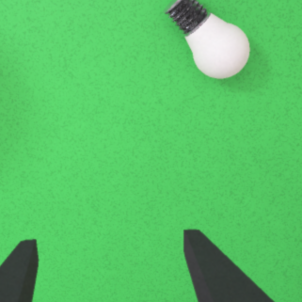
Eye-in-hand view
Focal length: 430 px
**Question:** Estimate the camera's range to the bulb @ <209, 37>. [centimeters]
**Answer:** 20.7 centimeters

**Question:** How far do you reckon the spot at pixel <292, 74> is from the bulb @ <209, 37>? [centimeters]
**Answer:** 6.2 centimeters

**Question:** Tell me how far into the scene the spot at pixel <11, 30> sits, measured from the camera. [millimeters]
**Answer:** 224 millimeters

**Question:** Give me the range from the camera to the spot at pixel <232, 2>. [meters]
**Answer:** 0.225 meters

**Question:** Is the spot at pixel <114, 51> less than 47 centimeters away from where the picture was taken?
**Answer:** yes

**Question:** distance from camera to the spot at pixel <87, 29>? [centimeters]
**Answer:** 22.6 centimeters

